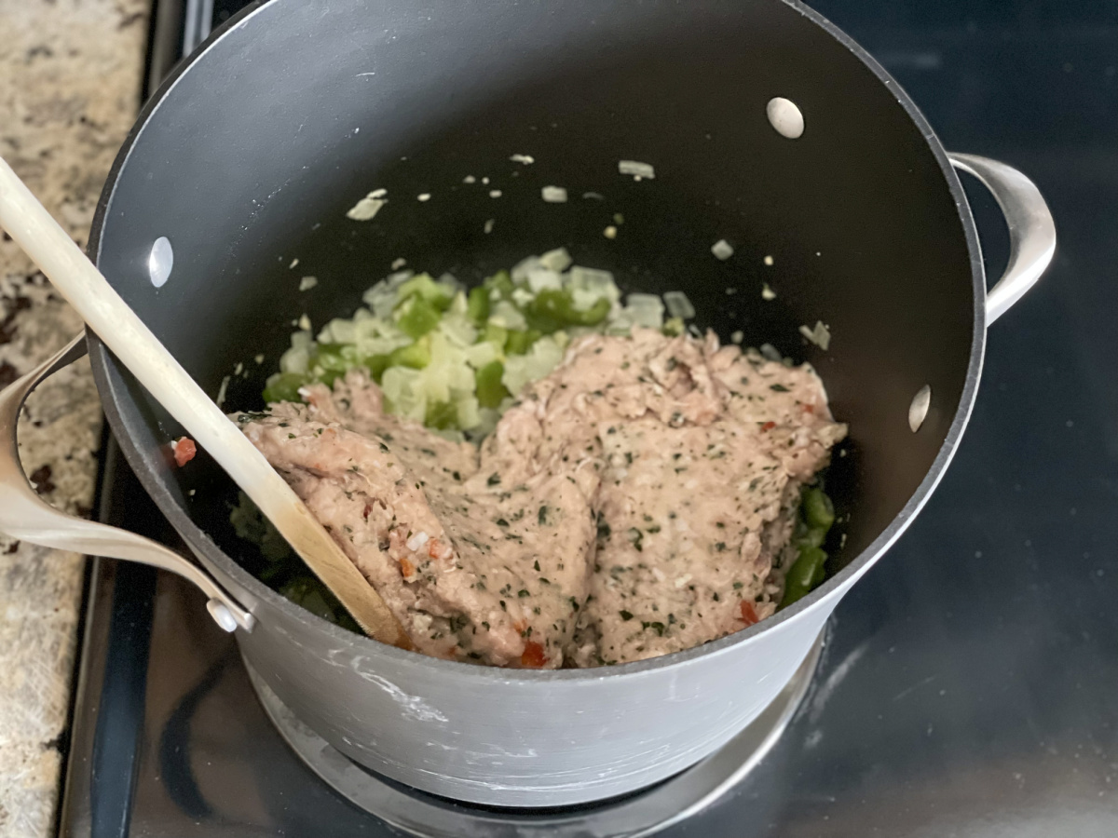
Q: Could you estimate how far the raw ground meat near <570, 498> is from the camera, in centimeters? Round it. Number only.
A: 43
